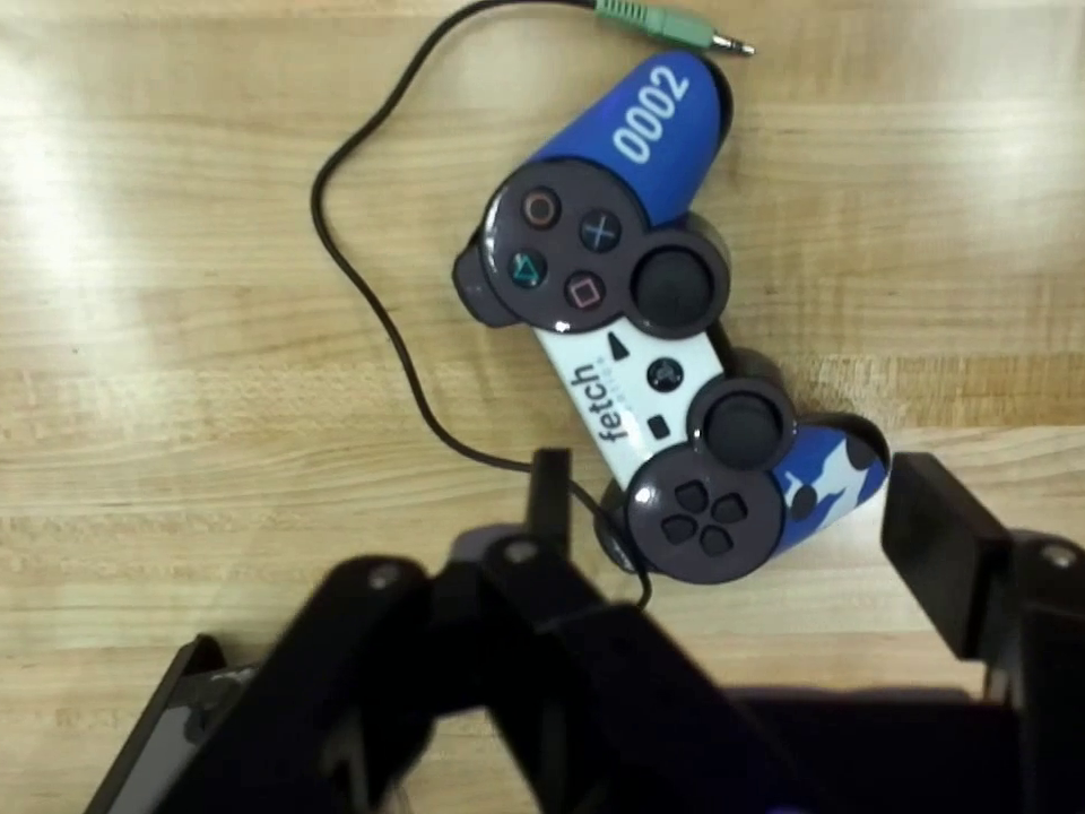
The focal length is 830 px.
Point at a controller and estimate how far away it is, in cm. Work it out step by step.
Location: (591, 261)
Endpoints: (556, 136), (823, 527)
Span in pixels = sqrt((823 - 556)^2 + (527 - 136)^2) = 473 px
Real span: about 13.8 cm
Depth = focal length * real span / span in pixels = 830 * 13.8 / 473 = 24.2 cm
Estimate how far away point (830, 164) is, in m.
0.263
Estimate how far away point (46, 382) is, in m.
0.282
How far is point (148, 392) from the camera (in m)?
0.283
